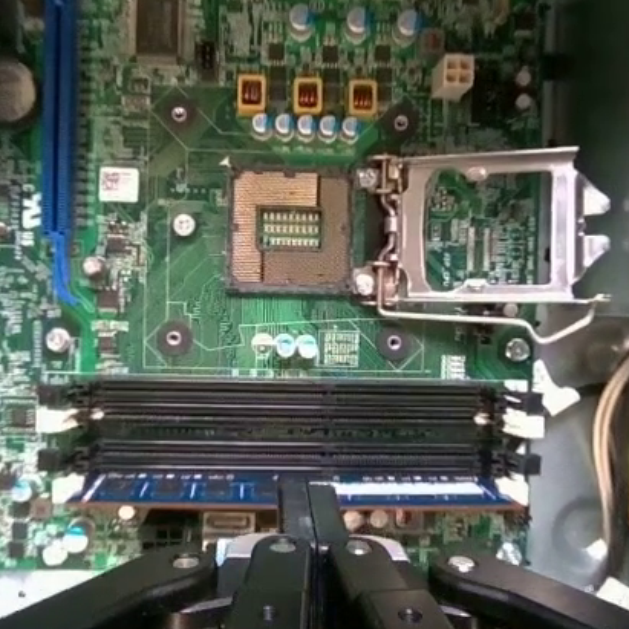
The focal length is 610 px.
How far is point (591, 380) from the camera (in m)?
0.22
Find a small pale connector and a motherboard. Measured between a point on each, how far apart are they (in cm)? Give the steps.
Small pale connector: at (455, 71), depth ≈ 19.4 cm
Motherboard: at (101, 210), depth ≈ 20.4 cm
Difference across the image ≈ 12.4 cm
Depth difference = 20.4 − 19.4 = 1.0 cm
Distance = √(difference across the image² + depth difference²) = √(12.4² + 1.0²) = 12.4 cm
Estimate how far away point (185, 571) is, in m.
0.10
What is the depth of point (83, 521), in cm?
20.6
